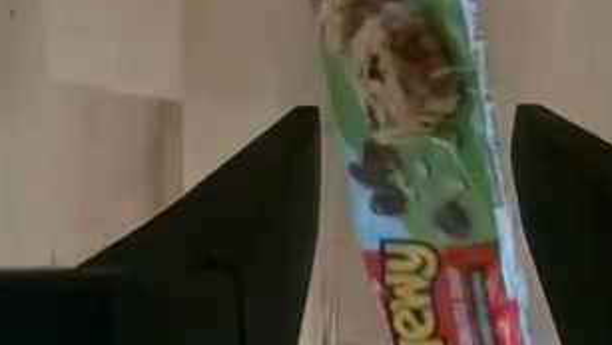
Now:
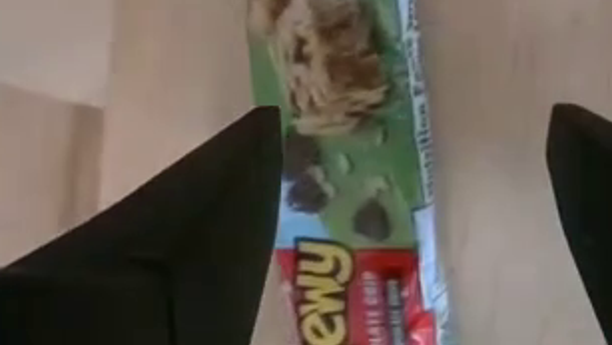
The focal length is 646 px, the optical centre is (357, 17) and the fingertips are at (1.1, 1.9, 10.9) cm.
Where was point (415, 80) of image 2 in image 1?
[485, 88]
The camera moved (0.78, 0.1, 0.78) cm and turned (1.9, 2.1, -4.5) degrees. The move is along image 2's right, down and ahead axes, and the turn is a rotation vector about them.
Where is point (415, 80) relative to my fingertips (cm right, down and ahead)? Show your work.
Same point in image 1: (485, 88)
Lens distortion: small
Without the rotation = (485, 88) rotated by (-1.9, -2.1, 4.5) degrees = (454, 118)
Parallax in x = 454 − 415 = 39 px
Pixels from centre = 454 − 357 = 97 px
Depth = (focal length × move right − pixels from centre × move ahead) / parallax = (646 × 0.78 − 97 × 0.78) / 39 = (503.88 − 75.66) / 39 = 428.22 / 39 = 11.0 cm
Right of the camera = (x − centre x) × depth / focal length = (415 − 357) × 11.0 / 646 = 1.0 cm
Down from the camera = (y − centre y) × depth / focal length = (80 − 17) × 11.0 / 646 = 1.1 cm
From the fingertips = (right, down, depth) − fingertips = (1.0, 1.1, 11.0) − (1.1, 1.9, 10.9) = (-0.1, -0.8, 0.1) cm
Would closing now pinch that exact spot? yes
